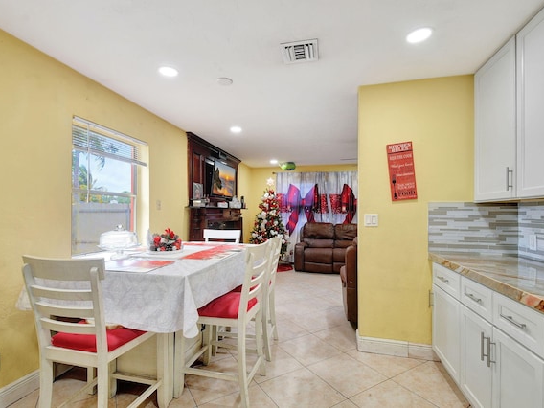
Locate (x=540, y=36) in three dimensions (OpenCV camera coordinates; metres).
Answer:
(1.53, -0.95, 1.65)

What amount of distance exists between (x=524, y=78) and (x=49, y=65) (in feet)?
10.7

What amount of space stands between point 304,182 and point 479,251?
470 cm

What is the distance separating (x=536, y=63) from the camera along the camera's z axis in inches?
66.5

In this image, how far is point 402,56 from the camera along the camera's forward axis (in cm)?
211

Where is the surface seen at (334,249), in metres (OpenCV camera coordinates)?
(1.26, 0.92, 5.74)

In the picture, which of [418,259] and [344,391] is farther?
[418,259]

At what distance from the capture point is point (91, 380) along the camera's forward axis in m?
1.74

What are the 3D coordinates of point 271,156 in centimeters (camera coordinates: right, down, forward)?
(-2, -98, 579)

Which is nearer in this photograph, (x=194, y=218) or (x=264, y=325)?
(x=264, y=325)

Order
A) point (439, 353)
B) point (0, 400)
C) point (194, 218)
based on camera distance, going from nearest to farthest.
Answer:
point (0, 400), point (439, 353), point (194, 218)

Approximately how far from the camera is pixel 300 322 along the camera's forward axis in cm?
320

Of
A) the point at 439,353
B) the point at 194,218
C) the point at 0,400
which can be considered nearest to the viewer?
the point at 0,400

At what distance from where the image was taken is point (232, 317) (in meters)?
1.82

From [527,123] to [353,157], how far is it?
161 inches

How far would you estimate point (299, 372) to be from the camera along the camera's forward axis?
2197mm

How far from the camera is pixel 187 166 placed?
412cm

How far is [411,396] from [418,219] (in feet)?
4.35

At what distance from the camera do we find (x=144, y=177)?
3279 mm

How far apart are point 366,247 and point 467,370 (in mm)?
1093

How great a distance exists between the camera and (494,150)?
6.92ft

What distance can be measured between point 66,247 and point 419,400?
280cm

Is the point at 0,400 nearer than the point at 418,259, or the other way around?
the point at 0,400
